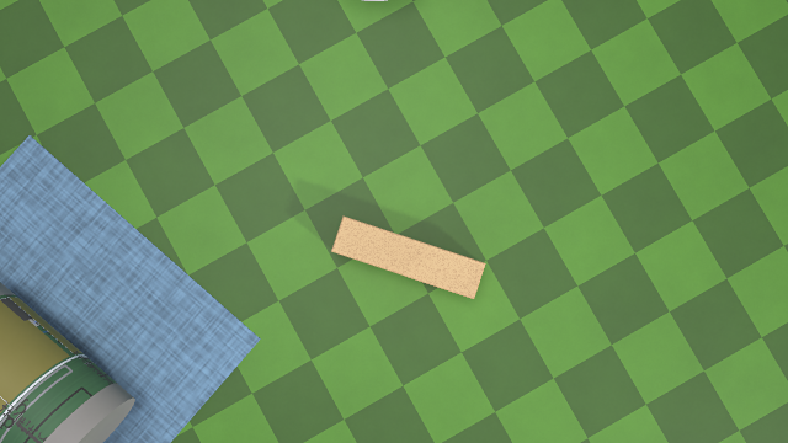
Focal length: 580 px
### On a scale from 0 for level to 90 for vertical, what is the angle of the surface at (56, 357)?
About 68°

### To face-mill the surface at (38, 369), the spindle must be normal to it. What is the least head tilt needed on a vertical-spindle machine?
About 47°

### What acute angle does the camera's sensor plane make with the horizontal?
About 3°

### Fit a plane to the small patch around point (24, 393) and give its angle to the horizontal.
About 23°

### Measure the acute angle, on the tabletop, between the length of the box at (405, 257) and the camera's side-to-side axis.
About 18°

